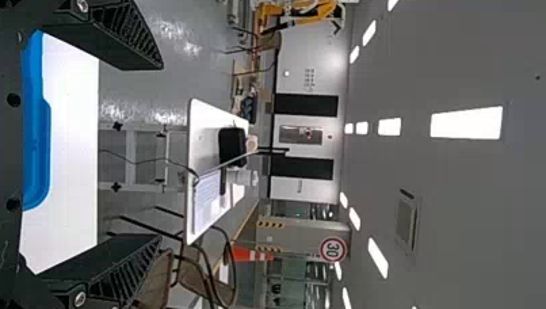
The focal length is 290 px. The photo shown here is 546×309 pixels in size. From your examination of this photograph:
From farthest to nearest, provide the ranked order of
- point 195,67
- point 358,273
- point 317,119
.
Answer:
point 317,119 → point 358,273 → point 195,67

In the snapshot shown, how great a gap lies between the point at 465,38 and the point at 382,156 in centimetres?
272.8

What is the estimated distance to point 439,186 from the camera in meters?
3.27

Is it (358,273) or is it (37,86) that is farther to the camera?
(358,273)

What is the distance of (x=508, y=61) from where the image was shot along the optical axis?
228.4cm

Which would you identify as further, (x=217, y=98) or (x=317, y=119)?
(x=317, y=119)

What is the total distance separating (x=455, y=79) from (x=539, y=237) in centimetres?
174.2

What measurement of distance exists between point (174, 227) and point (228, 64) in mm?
2575

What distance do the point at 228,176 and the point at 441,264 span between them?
273.6 cm

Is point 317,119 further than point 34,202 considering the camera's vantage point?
Yes

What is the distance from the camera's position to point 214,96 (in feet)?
12.38

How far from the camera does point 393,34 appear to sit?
16.507 feet

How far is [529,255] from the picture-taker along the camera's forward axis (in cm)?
200.0

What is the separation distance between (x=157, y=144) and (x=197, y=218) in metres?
1.25

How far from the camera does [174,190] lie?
1301 millimetres

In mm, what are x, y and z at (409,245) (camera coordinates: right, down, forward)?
(1835, 1230, 3950)

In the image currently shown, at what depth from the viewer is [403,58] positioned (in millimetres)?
4568

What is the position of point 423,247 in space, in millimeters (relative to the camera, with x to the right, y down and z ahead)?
(1819, 1126, 3560)

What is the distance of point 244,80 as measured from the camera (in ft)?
16.58

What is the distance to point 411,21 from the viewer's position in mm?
4325

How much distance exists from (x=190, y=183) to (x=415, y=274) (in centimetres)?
363.8

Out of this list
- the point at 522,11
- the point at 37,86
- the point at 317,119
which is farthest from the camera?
the point at 317,119

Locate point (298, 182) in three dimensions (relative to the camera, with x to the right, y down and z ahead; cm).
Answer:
(73.2, 79.5, 844.3)
